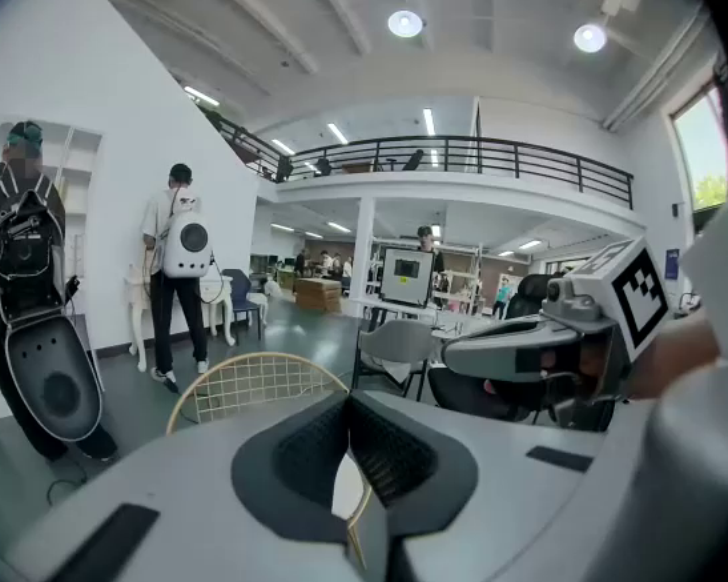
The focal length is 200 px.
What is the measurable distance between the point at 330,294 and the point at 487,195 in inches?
132.91

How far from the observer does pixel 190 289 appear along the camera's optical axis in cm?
122.6

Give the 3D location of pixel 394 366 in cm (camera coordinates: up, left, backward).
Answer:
(-49.0, -20.2, -125.6)

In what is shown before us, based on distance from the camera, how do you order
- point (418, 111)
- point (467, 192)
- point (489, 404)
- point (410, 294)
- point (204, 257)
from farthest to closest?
point (418, 111), point (467, 192), point (410, 294), point (204, 257), point (489, 404)

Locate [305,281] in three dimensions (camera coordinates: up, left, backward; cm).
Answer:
(19.6, 122.5, -408.7)

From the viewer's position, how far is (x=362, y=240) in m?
3.510

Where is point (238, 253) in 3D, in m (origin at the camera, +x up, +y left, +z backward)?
(0.481, 1.584, -2.251)

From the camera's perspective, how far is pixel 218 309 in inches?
80.82

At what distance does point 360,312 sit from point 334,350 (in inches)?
61.22

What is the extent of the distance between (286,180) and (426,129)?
161.84 inches

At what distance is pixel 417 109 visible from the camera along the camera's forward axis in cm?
400.3

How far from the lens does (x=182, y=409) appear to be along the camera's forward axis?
2.959 ft

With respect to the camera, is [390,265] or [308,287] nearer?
[390,265]

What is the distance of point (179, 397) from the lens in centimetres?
98.5

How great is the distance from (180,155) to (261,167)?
9.893ft

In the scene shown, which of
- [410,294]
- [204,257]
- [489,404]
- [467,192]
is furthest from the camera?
[467,192]

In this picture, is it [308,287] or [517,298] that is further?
[308,287]

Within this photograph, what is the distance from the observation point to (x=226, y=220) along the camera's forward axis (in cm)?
199.7

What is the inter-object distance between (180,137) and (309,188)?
272.0cm

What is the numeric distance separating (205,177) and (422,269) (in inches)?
95.05

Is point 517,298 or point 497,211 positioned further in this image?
point 497,211

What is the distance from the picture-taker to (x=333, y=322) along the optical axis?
11.086ft

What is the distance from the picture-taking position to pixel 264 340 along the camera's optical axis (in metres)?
2.225
